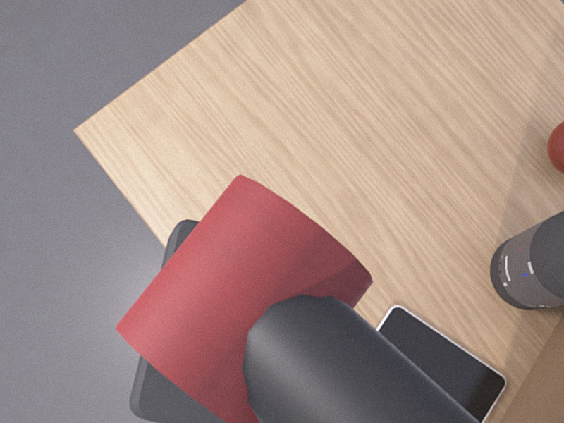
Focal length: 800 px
the phone at <445, 362> camera distance (m): 0.903
viewer distance to the surface at <151, 366> (m): 0.439
measured distance the surface at <480, 386> to the phone at <445, 362> (m): 0.047
depth reading for the surface at <83, 218> (m): 1.587
estimated depth of the surface at <83, 375> (m): 1.533
the surface at <534, 283> z-depth (m): 0.788
